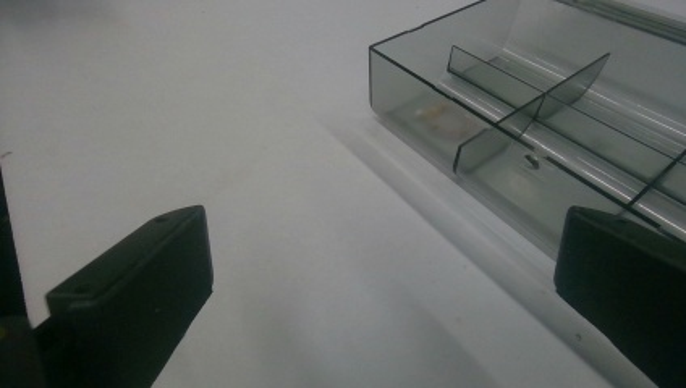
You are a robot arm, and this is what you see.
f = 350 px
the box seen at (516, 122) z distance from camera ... 6.7 in
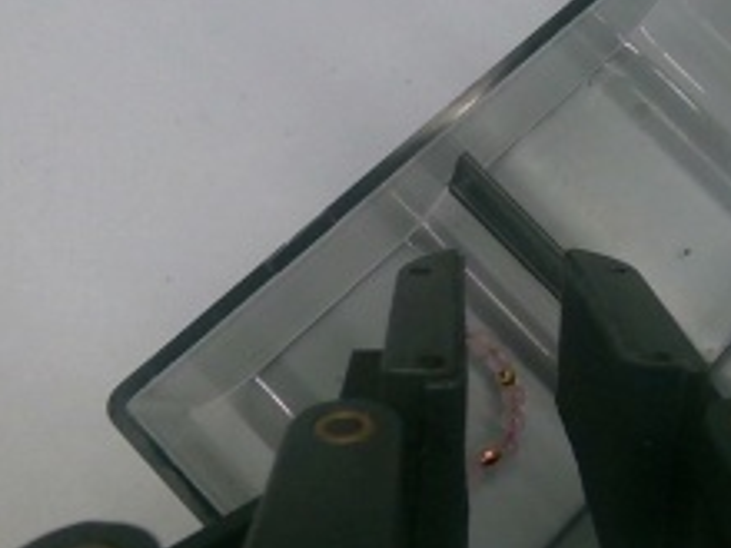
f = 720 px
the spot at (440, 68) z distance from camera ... 5.8 in
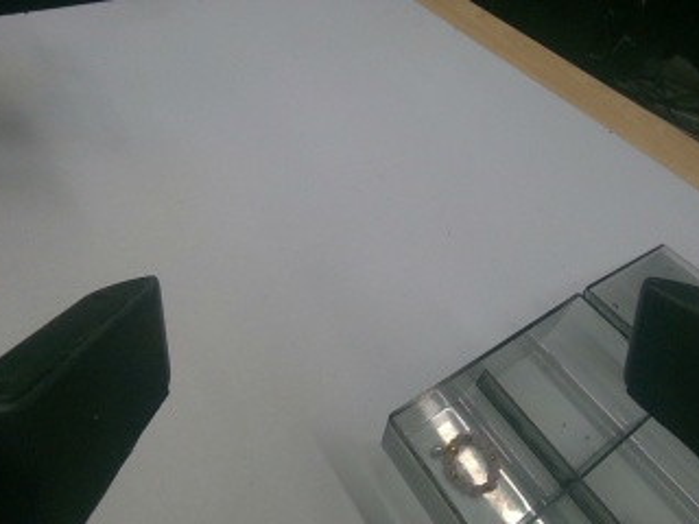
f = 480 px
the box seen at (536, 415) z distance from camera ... 9.5 in
